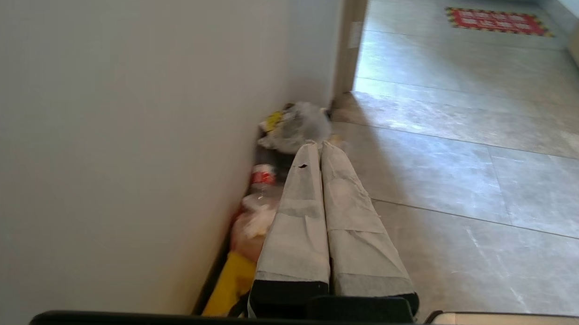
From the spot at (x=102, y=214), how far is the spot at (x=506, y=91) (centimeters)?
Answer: Looks like 167.2 cm.
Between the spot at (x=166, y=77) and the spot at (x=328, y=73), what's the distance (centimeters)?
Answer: Straight line: 75.8 cm.
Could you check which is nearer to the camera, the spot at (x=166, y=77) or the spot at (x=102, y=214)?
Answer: The spot at (x=102, y=214) is nearer.
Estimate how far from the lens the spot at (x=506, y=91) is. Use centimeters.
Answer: I'd estimate 141.3 cm.
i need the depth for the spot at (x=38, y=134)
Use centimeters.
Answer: I'd say 26.7 cm.
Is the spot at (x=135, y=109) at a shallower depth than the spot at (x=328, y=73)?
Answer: Yes
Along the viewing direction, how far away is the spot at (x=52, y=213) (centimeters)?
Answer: It's 29.3 cm away.
